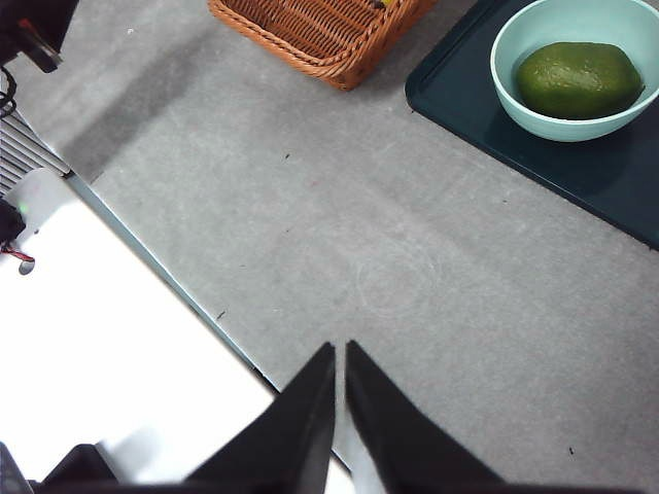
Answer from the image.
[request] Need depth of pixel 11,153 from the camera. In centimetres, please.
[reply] Approximately 53.3 centimetres.
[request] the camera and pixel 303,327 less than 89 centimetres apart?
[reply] Yep.
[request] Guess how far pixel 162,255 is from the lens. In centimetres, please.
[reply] Approximately 43.1 centimetres.
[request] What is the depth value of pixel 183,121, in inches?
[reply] Approximately 19.2 inches.
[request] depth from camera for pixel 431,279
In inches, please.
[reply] Approximately 14.0 inches.
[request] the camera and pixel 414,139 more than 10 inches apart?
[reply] Yep.
